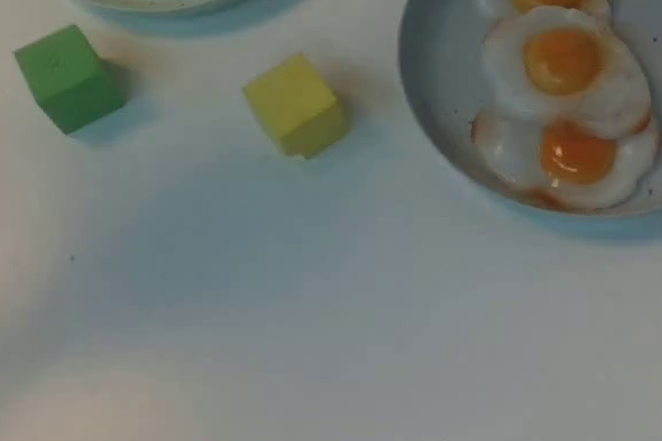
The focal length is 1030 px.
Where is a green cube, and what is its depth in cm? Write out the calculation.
Location: (71, 81)
Edges: (48, 36), (91, 121)
Size in pixels = √((91 - 48)² + (121 - 36)²) = 95 px
Real size ≈ 4.8 cm
Distance = focal length · real size / size in pixels = 1030 · 4.8 / 95 = 52.0 cm
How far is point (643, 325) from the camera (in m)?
0.466
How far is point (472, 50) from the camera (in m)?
0.531
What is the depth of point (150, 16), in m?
0.553
